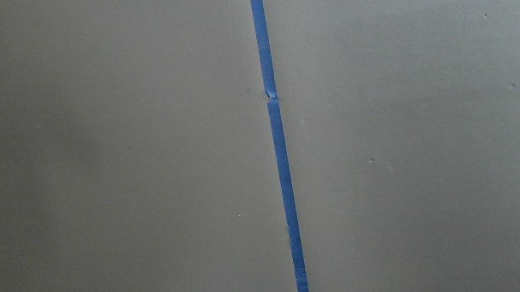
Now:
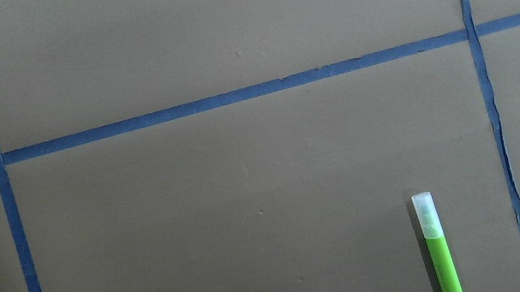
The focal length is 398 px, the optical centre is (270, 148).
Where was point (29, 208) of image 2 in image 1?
out of view
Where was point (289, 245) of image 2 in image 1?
[505, 53]
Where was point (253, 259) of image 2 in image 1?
[469, 62]
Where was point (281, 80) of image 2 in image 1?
out of view
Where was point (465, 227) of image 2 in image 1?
out of view
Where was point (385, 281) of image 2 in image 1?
out of view
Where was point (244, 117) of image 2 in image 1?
out of view
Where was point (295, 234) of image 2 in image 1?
[512, 43]
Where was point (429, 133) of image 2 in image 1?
out of view
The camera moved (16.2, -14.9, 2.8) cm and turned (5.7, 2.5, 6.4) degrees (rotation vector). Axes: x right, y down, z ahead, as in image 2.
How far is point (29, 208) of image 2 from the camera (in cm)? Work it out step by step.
Match in image 1: out of view, so can't triangulate
Depth ≈ 31.9 cm
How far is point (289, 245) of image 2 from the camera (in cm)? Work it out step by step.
Match in image 1: (505, 53)
Lens distortion: small
Corrected for the turn = (505, 53) rotated by (-5.7, -2.5, -6.4) degrees = (468, 72)
Shift in x = 468 - 289 = 179 px
Pixels from centre = 468 - 270 = 198 px
Depth = (focal length * move right - pixels from centre * move ahead) / shift = (398 * 16.2 - 198 * 2.8) / 179 = (6447.6 - 554.4) / 179 = 5893.2 / 179 = 32.9 cm
